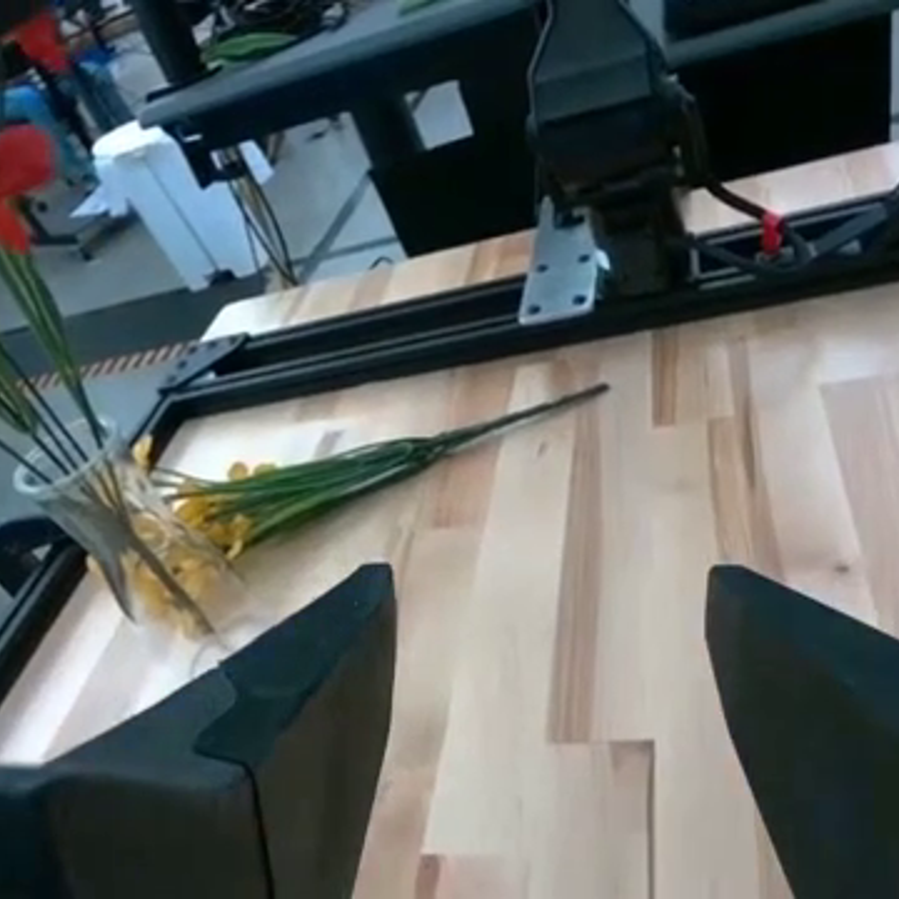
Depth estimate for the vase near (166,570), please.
About 14.4 inches
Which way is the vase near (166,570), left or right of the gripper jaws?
Left
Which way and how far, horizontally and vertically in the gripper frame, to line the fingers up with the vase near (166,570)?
6.1 inches left / 4.7 inches down
